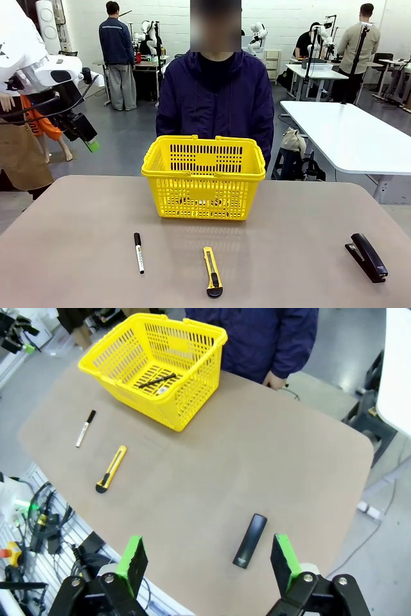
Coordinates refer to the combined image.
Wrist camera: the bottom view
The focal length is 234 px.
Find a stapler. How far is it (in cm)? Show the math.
Pixel: (250, 540)
Edges: (238, 566), (261, 515)
Apparent span = sqrt((261 - 238)^2 + (566 - 515)^2) = 56 px
True span ≈ 11.1 cm
Depth = focal length * true span / apparent span = 234 * 11.1 / 56 = 46.4 cm
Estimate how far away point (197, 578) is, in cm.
47.0
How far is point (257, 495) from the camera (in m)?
0.521
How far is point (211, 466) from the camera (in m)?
0.564
